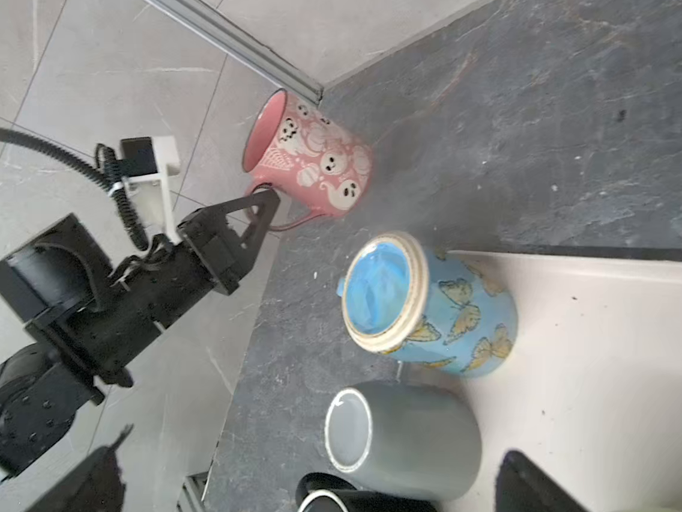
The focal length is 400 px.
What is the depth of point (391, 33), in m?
0.614
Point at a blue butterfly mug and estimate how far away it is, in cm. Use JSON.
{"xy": [428, 312], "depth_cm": 26.4}
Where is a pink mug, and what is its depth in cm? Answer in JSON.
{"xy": [304, 156], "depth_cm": 39.2}
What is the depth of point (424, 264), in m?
0.270
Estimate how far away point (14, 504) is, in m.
0.597
